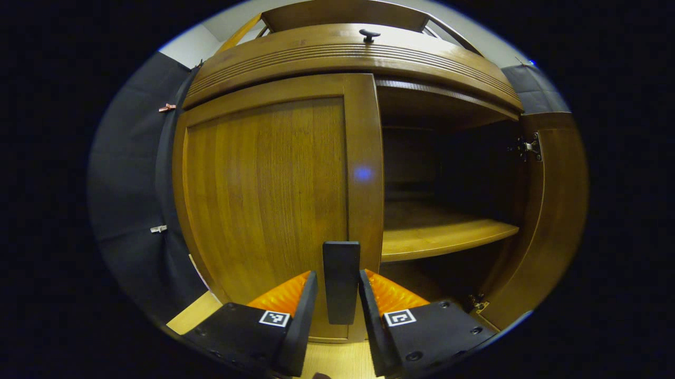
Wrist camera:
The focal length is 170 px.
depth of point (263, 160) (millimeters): 159
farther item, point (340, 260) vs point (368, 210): point (368, 210)
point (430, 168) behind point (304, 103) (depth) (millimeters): 359
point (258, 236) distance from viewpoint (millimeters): 174
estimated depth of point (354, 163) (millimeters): 155
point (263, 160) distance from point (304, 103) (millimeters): 78
